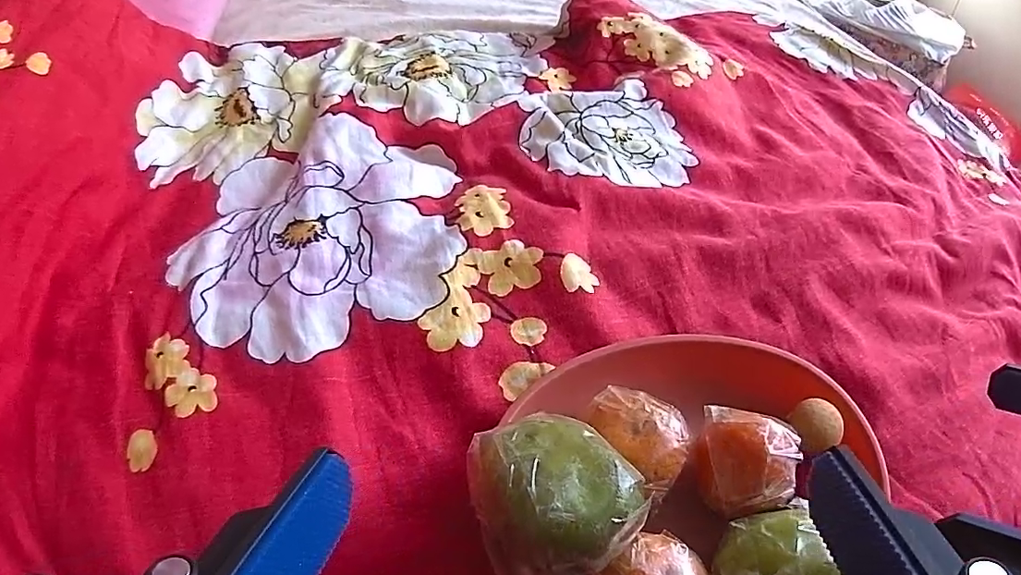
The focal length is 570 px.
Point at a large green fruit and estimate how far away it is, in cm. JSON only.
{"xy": [554, 492], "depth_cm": 15.0}
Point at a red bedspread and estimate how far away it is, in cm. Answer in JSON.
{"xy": [139, 266], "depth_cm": 22.6}
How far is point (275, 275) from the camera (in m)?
0.232
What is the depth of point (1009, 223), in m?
0.337
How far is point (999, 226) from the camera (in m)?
0.329
